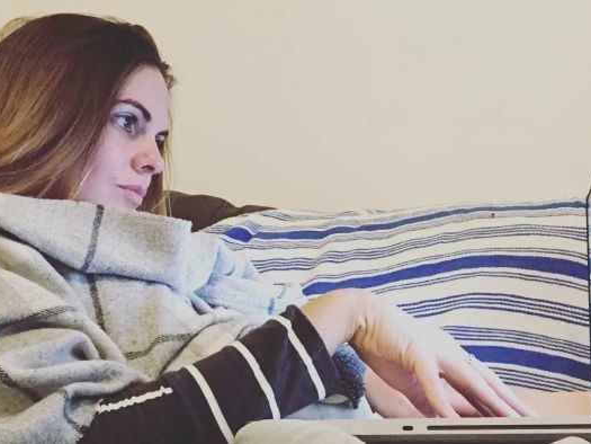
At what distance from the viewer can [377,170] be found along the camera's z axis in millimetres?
1550

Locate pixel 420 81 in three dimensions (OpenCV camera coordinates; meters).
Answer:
(0.23, -0.25, 1.55)

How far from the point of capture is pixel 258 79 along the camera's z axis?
1681mm

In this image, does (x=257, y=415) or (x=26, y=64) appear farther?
(x=26, y=64)

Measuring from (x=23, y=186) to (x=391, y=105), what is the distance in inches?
32.9

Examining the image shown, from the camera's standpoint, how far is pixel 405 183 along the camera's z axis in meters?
1.53

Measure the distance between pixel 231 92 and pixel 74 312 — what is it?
40.8 inches

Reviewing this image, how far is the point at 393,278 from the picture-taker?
1155 mm

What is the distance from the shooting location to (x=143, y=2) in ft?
5.98

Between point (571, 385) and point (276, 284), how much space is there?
41 centimetres

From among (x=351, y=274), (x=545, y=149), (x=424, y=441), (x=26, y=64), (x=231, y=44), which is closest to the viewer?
(x=424, y=441)

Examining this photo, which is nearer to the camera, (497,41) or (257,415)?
(257,415)

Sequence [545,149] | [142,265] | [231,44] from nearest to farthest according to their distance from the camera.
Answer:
[142,265] < [545,149] < [231,44]

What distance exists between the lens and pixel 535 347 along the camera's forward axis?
1.04m

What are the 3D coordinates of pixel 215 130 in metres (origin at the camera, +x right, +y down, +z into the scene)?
(-0.16, -0.18, 1.70)

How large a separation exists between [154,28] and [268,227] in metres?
0.69

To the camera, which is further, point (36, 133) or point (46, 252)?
point (36, 133)

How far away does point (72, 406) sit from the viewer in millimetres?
657

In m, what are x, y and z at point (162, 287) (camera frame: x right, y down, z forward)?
(-0.13, 0.07, 0.85)

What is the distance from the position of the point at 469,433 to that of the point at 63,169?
21.5 inches

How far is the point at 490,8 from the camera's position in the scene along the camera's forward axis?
5.02ft

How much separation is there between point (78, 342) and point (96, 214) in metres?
0.16

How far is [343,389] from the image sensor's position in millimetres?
802
